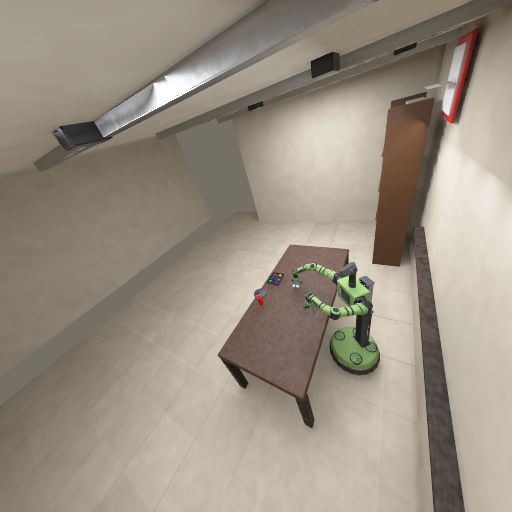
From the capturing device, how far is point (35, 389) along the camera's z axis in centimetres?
344.9

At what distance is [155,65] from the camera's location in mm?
688

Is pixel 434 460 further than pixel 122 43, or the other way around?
pixel 434 460

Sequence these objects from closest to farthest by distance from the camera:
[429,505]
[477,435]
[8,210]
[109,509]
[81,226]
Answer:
1. [477,435]
2. [429,505]
3. [109,509]
4. [8,210]
5. [81,226]

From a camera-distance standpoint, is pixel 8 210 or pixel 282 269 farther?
pixel 8 210

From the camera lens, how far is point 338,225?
5.21 m

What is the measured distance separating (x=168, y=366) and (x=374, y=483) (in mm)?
2864

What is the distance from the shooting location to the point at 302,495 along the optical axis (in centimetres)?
175.1

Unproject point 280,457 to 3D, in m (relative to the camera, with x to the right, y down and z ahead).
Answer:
(0.252, 2.069, 1.980)

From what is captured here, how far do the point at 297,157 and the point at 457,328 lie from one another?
4593 millimetres

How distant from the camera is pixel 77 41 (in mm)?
441

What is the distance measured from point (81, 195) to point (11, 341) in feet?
11.20

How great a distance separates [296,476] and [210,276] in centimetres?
372.0

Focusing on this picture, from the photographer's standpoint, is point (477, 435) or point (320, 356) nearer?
point (477, 435)

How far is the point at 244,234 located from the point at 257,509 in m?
5.38

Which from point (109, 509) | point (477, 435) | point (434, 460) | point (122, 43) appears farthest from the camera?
point (109, 509)

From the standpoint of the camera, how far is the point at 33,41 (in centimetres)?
40.0

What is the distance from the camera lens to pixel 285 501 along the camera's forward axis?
174.9 centimetres

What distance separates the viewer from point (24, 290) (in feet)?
13.37

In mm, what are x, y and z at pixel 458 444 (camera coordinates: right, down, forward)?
(1166, 1086, 1111)

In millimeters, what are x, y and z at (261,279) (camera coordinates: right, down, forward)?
(121, 518, 4254)

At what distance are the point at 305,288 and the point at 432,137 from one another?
3.10 metres

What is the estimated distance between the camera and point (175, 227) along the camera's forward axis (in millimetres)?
6886
